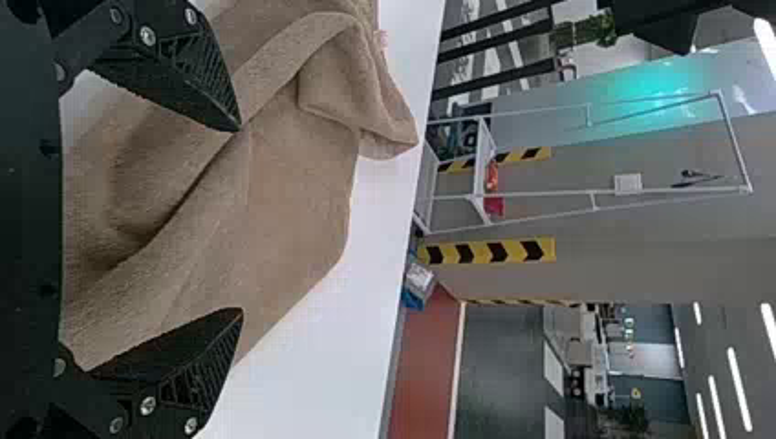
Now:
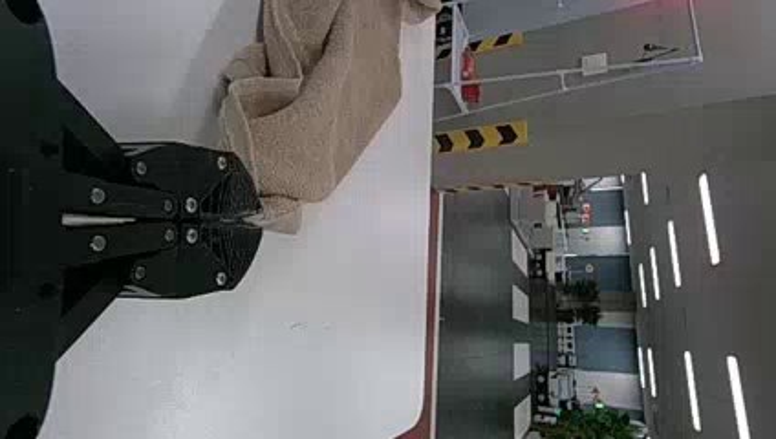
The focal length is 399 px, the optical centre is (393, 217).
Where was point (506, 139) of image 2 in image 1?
[531, 256]
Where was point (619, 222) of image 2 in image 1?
[669, 340]
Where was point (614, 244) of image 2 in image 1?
[664, 365]
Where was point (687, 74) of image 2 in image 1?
[734, 202]
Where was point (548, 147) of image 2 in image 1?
[578, 267]
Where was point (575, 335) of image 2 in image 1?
out of view
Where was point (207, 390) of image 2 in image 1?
out of view
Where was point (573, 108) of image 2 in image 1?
[606, 229]
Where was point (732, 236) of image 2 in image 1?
out of view
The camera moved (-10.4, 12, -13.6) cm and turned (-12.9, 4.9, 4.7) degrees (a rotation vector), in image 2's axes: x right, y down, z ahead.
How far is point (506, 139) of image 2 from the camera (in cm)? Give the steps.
In image 1: (531, 256)
Lens distortion: small
With the camera's turn undone = (531, 256) rotated by (12.9, -4.9, -4.7) degrees = (493, 156)
Parallax in y = 156 − 139 = 17 px
Pixels from centre = 156 − 217 = -61 px
Depth = (focal length × move down − pixels from centre × move ahead) / parallax = (399 × 12 − (-61) × (-13.6)) / 17 = (4788 − 829.6) / 17 = 3958.4 / 17 = 232.8 cm
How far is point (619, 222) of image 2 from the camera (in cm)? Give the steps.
In image 1: (669, 340)
Lens distortion: small
With the camera's turn undone = (669, 340) rotated by (12.9, -4.9, -4.7) degrees = (618, 223)
Parallax in x = 618 − 619 = -1 px, too small to triangulate
Estimated depth ≈ 1195.9 cm
